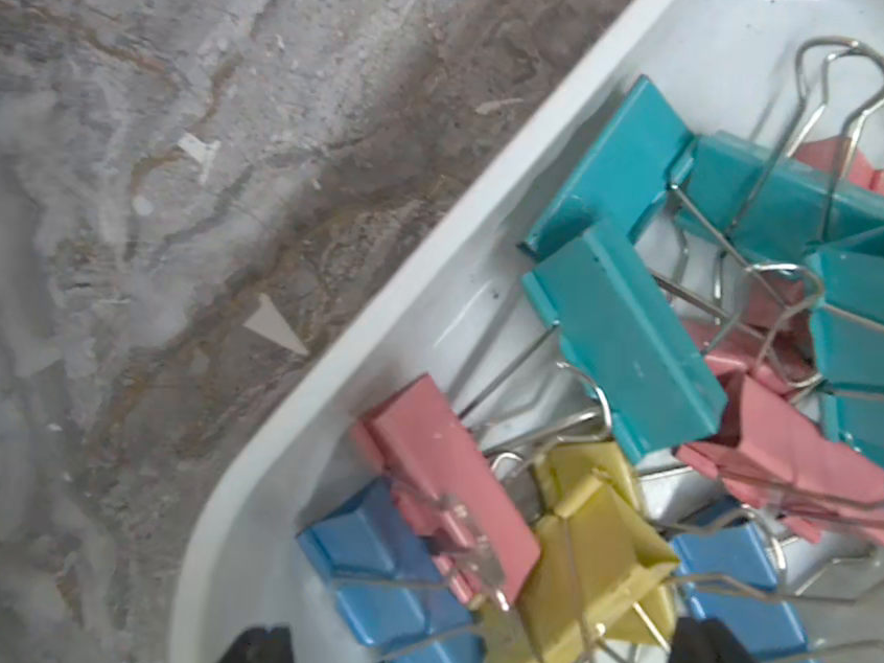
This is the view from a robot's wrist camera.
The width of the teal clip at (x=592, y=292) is 1 inch.
